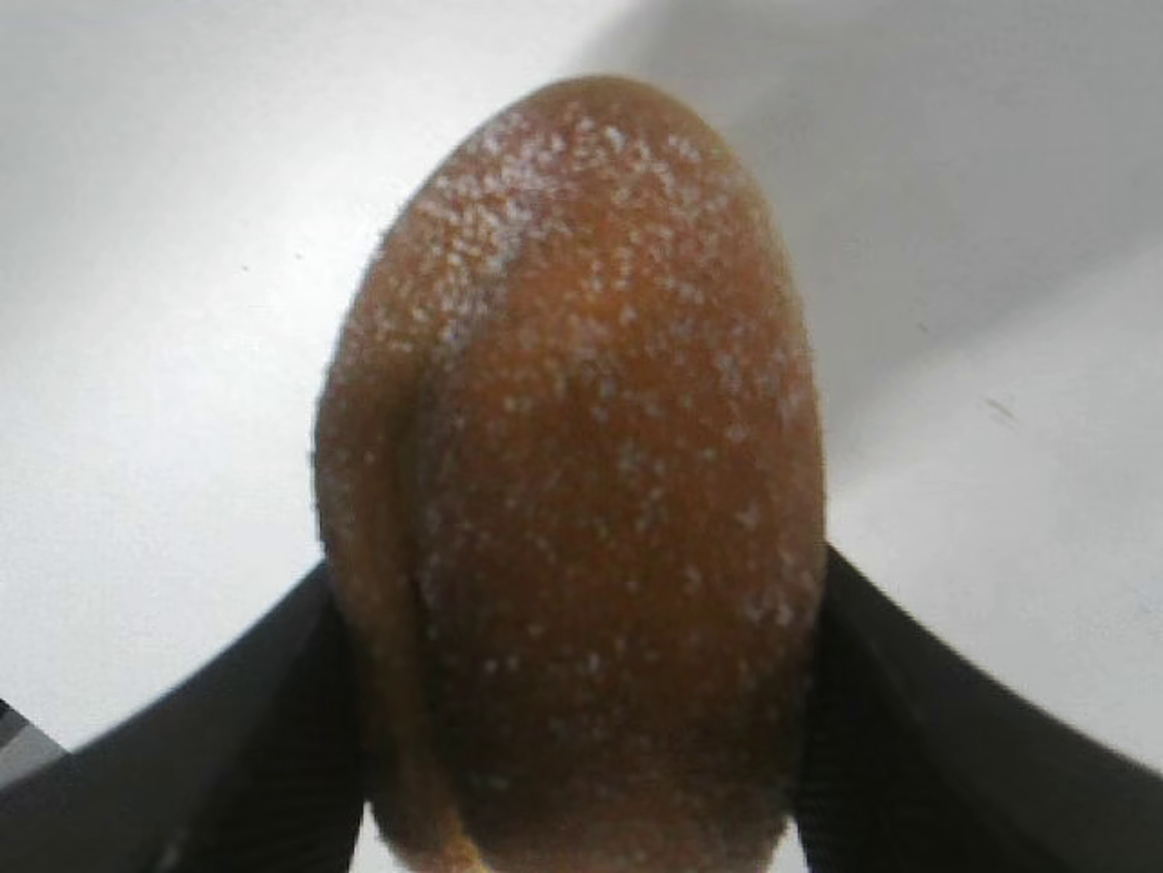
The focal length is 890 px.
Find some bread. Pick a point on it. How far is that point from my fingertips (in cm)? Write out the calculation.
Where the fingertips would meet: at (577, 590), depth ≈ 12.1 cm
Bread: at (571, 468), depth ≈ 8.1 cm
Forward = object depth - fingertip depth = 8.1 - 12.1 = -4.0 cm
Right of the fingertips ≈ 0.0 cm
Down from the fingertips ≈ -2.0 cm
Total distance = √(forward² + right² + down²) = √((-4.0)² + 0.0² + (-2.0)²) = 4.5 cm
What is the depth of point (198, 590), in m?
0.213
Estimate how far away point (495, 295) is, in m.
0.086
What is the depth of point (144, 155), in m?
0.172
